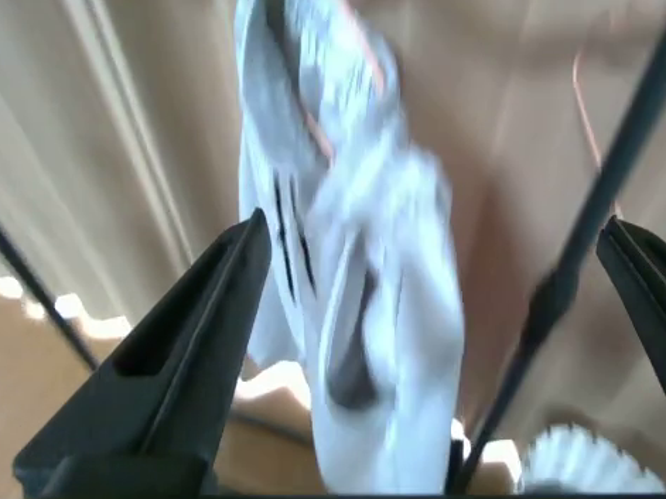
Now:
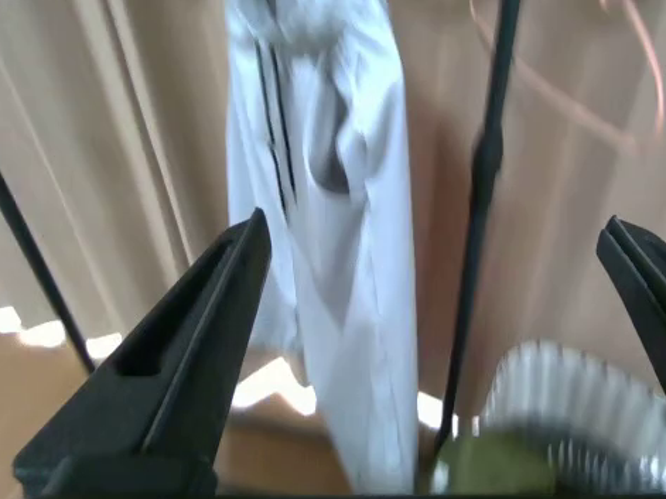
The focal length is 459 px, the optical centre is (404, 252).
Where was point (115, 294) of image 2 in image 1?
[118, 288]
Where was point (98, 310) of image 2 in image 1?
[101, 295]
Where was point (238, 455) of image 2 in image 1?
[240, 463]
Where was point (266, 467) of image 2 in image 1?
[268, 478]
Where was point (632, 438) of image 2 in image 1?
out of view
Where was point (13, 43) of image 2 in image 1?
out of view
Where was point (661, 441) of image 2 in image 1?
out of view
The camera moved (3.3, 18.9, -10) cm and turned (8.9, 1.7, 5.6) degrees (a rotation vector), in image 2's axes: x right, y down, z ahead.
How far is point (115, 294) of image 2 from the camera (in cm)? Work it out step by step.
Same point in image 1: (118, 288)
Lens distortion: small
With the camera's turn undone = (118, 288) rotated by (-8.9, -1.7, -5.6) degrees = (98, 393)
Shift in y = 393 − 294 = 99 px
Pixels from centre = 393 − 252 = 141 px
Depth = (focal length × move down − pixels from centre × move ahead) / shift = (459 × 18.9 − 141 × (-10)) / 99 = (8675.1 − (-1410)) / 99 = 10085.1 / 99 = 101.9 cm
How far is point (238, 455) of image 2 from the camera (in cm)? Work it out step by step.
Same point in image 1: (240, 463)
Lens distortion: small
With the camera's turn undone = (240, 463) rotated by (-8.9, -1.7, -5.6) degrees = (236, 578)
Shift in y = 578 − 455 = 123 px
Pixels from centre = 578 − 252 = 326 px
Depth = (focal length × move down − pixels from centre × move ahead) / shift = (459 × 18.9 − 326 × (-10)) / 123 = (8675.1 − (-3260)) / 123 = 11935.1 / 123 = 97.0 cm
